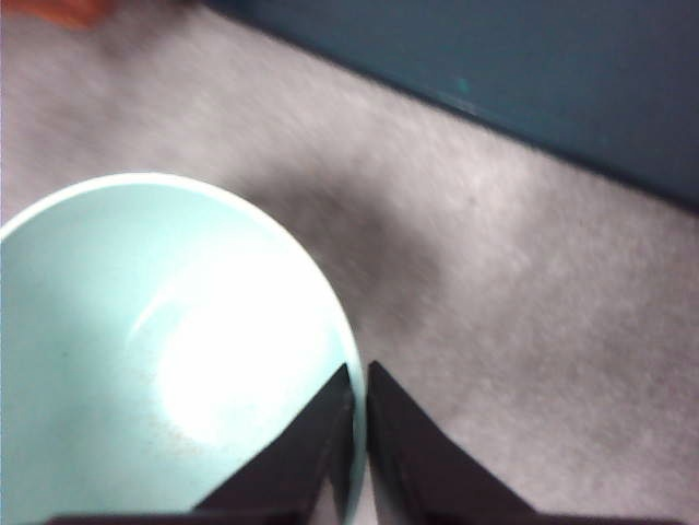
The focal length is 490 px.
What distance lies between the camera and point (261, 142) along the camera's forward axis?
184mm

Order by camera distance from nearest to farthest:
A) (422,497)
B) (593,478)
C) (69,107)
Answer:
(422,497)
(593,478)
(69,107)

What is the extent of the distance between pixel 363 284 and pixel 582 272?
0.071 m

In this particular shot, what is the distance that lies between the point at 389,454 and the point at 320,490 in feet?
0.054

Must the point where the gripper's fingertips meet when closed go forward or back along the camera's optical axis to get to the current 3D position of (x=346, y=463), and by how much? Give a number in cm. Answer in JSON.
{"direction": "back", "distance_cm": 2.0}

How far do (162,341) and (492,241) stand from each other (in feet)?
0.378

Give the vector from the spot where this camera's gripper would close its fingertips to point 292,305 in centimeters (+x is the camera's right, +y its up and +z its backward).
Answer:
(-2.2, 1.6, -3.2)

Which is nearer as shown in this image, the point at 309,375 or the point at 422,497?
the point at 422,497

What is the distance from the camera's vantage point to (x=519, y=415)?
6.06 inches

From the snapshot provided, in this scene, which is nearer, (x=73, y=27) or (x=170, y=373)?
(x=170, y=373)

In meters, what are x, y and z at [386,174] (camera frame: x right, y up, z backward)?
(0.010, 0.031, -0.173)

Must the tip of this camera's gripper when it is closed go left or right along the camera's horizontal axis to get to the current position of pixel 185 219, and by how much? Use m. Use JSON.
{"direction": "left", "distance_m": 0.049}

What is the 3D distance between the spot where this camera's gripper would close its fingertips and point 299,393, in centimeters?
4.1

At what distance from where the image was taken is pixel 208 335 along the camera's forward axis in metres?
0.165

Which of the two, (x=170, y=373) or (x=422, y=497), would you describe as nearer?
(x=422, y=497)

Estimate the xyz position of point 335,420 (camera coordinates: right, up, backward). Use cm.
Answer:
(-0.4, -3.0, -9.2)

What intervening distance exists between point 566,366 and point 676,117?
8.5 centimetres

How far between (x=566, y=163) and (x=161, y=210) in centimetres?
12.6

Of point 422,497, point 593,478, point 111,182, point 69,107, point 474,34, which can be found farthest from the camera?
point 69,107

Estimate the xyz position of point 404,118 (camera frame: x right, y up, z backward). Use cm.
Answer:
(1.7, 5.1, -17.5)

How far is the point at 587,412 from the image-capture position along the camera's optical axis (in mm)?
151

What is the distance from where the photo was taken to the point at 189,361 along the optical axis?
165 mm

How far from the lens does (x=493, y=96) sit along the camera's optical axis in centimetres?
16.6

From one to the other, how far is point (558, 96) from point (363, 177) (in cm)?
7.0

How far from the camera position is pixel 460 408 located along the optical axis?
0.157 metres

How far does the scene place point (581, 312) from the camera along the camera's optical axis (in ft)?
0.509

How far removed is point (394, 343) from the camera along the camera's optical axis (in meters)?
0.164
